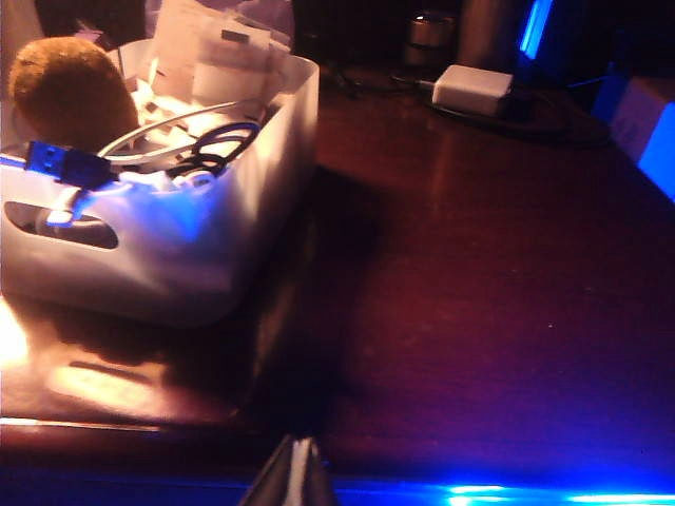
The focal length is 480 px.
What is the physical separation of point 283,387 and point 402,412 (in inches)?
2.31

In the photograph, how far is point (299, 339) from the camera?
10.22 inches

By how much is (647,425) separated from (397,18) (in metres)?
0.596

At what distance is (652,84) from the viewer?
1.894ft

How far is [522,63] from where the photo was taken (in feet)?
2.313

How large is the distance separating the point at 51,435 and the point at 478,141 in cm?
42.2

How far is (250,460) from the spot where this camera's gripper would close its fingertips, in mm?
127

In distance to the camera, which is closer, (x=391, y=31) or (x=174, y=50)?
(x=174, y=50)

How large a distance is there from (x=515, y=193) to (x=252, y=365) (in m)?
0.269

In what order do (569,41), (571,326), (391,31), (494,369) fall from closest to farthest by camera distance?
(494,369)
(571,326)
(391,31)
(569,41)

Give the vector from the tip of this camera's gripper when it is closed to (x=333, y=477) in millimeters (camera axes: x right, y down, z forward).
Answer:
(4, 57, 111)

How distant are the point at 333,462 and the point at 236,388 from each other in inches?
2.34

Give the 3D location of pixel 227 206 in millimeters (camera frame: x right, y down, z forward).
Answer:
(-58, -23, 233)

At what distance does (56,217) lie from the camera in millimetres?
185

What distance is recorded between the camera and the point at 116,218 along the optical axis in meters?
0.213

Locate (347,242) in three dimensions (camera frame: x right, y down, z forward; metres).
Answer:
(0.001, -0.008, 0.332)

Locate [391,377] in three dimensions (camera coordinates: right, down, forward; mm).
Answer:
(23, 63, 243)

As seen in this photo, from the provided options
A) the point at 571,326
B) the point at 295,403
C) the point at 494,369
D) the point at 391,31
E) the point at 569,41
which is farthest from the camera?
the point at 569,41

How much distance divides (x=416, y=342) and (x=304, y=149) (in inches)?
6.80

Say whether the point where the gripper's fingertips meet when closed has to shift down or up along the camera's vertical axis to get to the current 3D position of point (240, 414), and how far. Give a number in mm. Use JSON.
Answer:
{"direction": "down", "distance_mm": 36}

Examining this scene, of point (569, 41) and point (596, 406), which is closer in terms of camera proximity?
point (596, 406)

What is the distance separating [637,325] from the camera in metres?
0.285

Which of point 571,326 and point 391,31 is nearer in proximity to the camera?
point 571,326

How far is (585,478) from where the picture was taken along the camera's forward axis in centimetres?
20.8

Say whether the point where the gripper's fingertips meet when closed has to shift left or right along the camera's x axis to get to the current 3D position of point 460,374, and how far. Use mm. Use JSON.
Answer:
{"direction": "right", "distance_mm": 68}

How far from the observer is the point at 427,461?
8.28 inches

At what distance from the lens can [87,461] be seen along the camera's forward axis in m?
0.206
